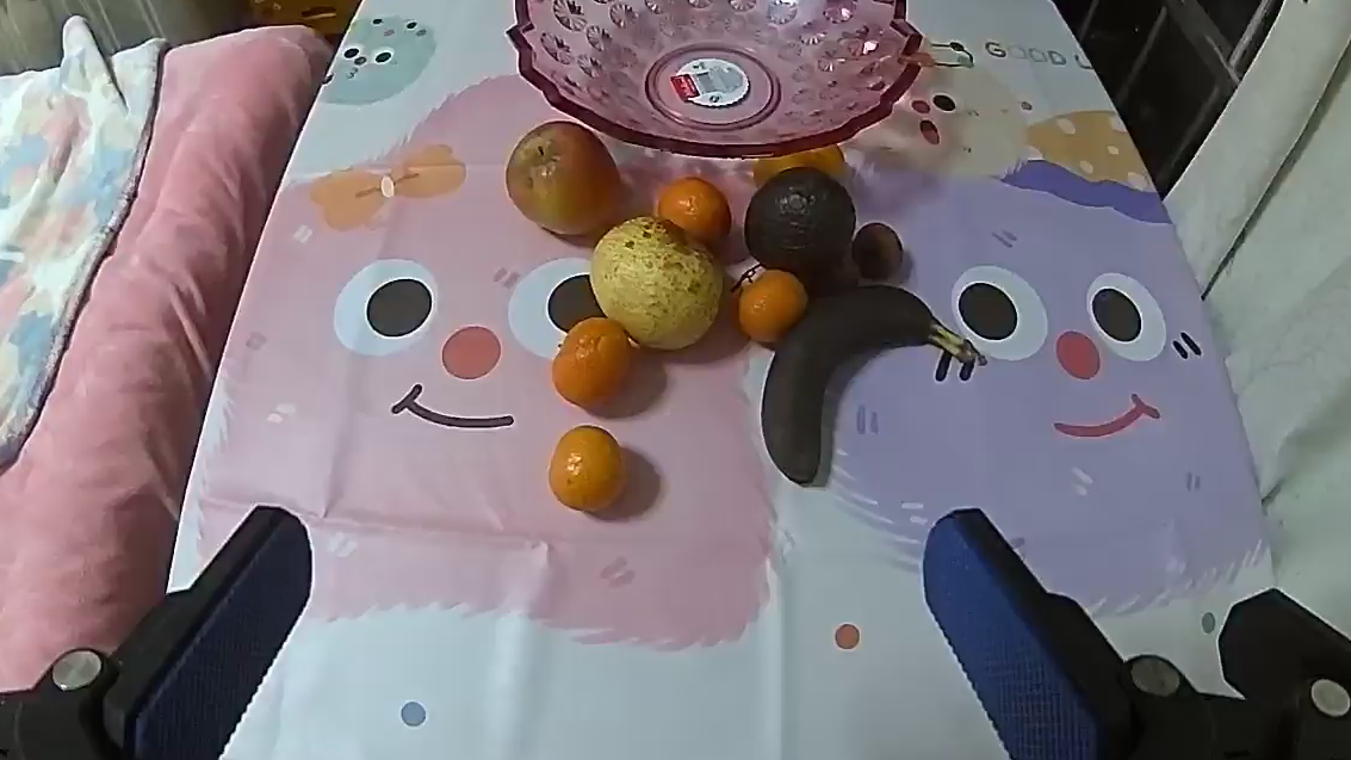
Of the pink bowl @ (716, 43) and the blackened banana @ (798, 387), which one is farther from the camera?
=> The pink bowl
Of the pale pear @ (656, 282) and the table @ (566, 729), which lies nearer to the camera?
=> The table
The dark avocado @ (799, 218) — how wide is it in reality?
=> 6 cm
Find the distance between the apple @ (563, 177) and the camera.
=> 41 cm
